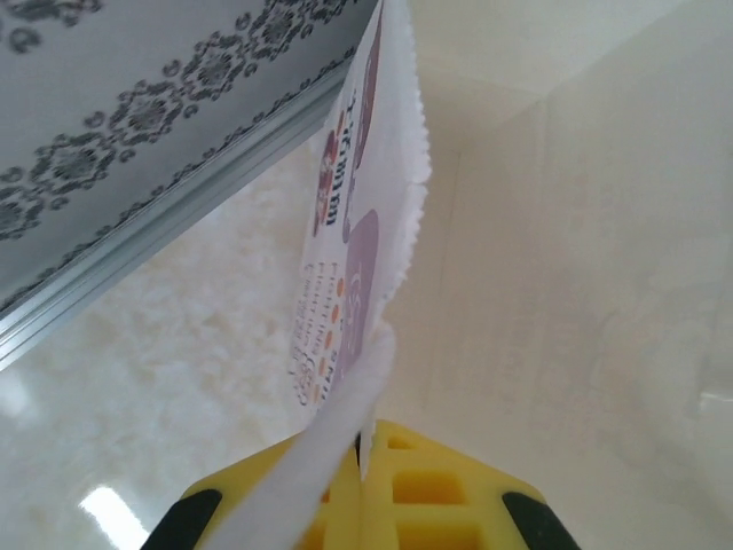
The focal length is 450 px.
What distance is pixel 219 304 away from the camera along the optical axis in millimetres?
374

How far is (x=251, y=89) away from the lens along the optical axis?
1.264ft

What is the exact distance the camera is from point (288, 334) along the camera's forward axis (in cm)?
37.7

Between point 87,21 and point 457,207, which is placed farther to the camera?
point 457,207

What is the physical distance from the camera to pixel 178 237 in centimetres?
37.8

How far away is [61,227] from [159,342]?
11.8 cm

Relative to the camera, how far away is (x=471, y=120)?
0.31 m

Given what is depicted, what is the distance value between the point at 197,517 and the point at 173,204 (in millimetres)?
366

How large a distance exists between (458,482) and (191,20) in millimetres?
305

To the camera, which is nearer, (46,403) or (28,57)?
(28,57)

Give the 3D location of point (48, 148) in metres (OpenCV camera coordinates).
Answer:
(-0.192, -0.081, 0.276)

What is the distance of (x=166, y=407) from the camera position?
0.36 metres

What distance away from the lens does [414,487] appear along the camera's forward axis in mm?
73

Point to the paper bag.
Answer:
(344, 287)

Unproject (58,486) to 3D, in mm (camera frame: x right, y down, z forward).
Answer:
(-227, 157, 337)

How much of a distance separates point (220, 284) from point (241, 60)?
0.18m

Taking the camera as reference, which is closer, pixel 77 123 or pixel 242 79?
pixel 77 123

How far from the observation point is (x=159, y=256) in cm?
37.3
